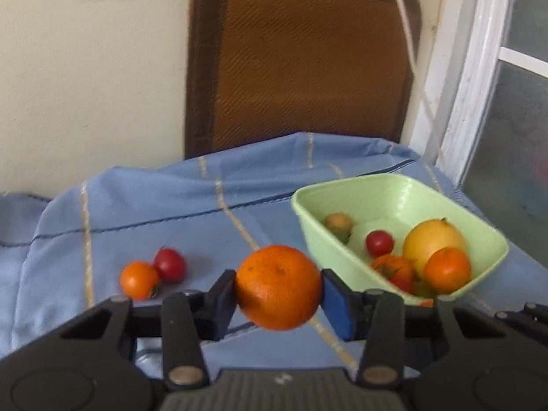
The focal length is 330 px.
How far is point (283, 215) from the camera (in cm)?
35.9
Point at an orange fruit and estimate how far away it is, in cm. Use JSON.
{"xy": [278, 282], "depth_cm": 13.0}
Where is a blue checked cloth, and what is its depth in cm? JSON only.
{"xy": [11, 266], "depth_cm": 21.9}
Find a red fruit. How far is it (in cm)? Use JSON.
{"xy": [168, 262], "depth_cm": 24.0}
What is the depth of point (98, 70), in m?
0.30
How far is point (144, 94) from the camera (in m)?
0.34
